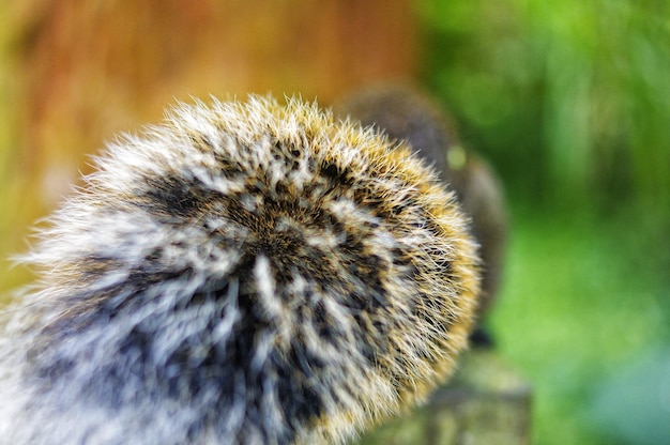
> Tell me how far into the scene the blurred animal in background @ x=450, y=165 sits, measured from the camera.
669 mm
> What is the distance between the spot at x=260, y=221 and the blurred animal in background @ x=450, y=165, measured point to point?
227 mm
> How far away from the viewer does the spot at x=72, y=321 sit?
472 mm
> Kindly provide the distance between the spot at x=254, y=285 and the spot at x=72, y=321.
91 mm
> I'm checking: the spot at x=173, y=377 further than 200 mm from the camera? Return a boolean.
true
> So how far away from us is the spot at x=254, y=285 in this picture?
466 mm
